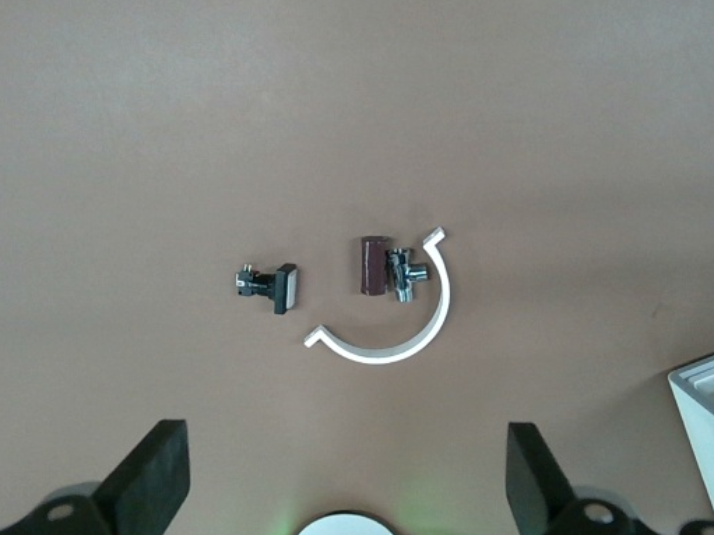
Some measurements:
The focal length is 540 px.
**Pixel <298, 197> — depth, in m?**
Approximately 0.591 m.

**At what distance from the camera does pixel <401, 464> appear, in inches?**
Approximately 26.5 in.

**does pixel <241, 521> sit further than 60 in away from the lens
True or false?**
False.

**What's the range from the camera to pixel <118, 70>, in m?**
Approximately 0.564 m.

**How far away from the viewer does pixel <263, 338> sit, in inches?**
Approximately 25.1 in.

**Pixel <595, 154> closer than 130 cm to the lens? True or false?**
True.

